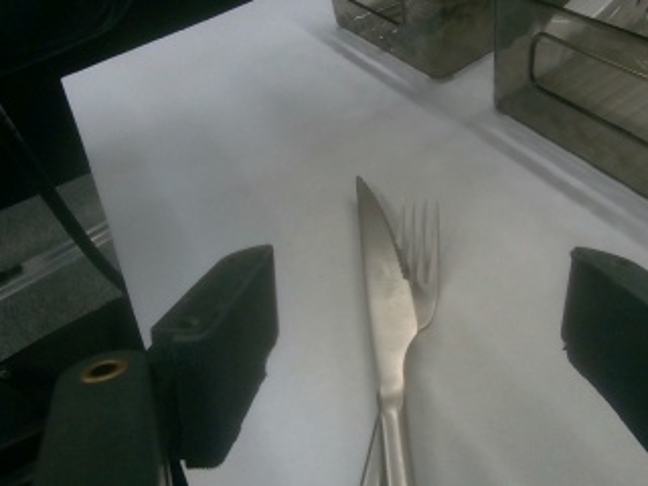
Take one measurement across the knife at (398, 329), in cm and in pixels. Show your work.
Real size ~ 1.9 cm
Edge pixels: (370, 333), (416, 328)
Size in the image = sqrt((416 - 370)**2 + (333 - 328)**2) = 46 px
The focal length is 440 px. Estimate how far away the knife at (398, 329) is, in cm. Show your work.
Depth = focal length * real size / size in the image = 440 * 1.9 / 46 = 18.2 cm
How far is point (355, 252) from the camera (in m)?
0.232
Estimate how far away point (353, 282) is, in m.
0.220
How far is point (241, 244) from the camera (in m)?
0.249
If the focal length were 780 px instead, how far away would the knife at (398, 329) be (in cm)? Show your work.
Depth = focal length * real size / size in the image = 780 * 1.9 / 46 = 32.2 cm
